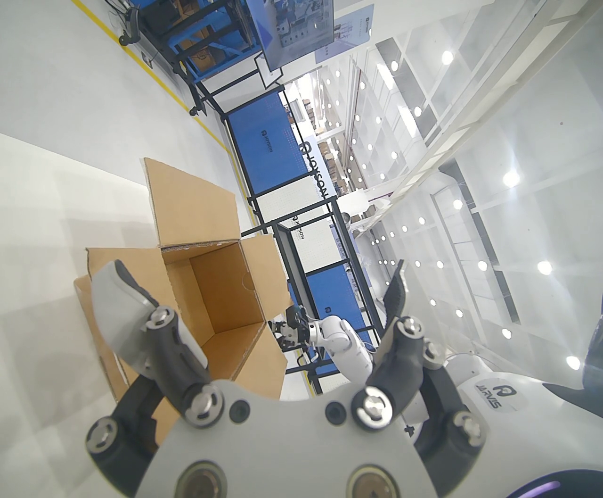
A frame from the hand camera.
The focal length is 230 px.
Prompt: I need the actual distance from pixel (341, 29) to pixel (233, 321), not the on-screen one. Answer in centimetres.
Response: 384.8 centimetres

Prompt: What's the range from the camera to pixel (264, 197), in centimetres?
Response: 338.7 centimetres

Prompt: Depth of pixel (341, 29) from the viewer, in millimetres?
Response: 2750 millimetres

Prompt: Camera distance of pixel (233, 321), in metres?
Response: 0.606 metres

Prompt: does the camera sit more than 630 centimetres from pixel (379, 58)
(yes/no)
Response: No

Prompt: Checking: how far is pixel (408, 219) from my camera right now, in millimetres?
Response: 5906 millimetres

